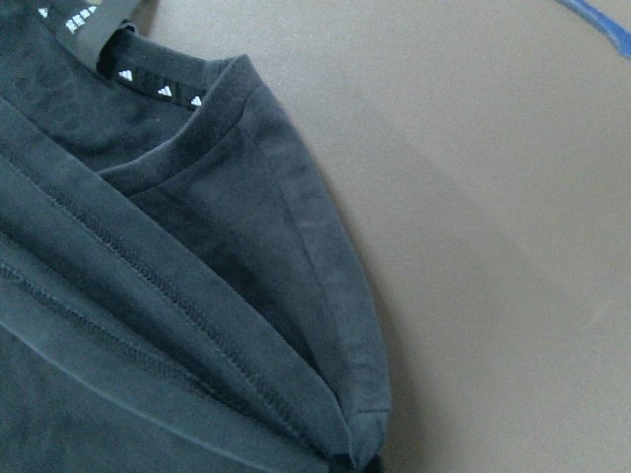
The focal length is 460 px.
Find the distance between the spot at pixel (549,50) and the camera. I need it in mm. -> approx. 195 millimeters
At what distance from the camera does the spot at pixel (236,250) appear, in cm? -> approx. 20.8 centimeters
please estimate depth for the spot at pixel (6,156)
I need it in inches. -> approx. 8.7 inches
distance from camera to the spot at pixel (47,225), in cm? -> approx. 21.3 centimeters
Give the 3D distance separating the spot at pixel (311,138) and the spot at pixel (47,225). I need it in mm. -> approx. 129 millimeters
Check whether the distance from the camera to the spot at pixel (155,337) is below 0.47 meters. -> yes
